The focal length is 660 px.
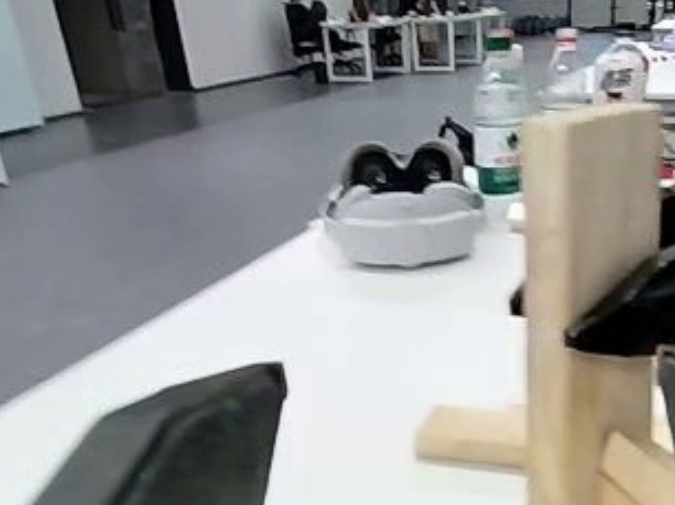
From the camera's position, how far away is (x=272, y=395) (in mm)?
102

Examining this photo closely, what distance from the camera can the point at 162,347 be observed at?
67.7 centimetres

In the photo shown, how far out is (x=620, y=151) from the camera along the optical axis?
0.185 metres

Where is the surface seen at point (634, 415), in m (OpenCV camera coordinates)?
(0.090, 0.049, 0.188)

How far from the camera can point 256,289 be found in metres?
0.795

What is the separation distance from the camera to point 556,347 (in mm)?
185

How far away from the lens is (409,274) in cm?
80.0

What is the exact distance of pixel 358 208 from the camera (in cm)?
83.1

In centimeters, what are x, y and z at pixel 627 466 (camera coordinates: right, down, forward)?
(8.3, 6.1, 17.7)

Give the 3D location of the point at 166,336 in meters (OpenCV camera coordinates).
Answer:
(-0.169, 0.087, 0.699)

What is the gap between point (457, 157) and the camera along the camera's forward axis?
3.030 feet

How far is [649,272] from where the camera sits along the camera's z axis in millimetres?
188
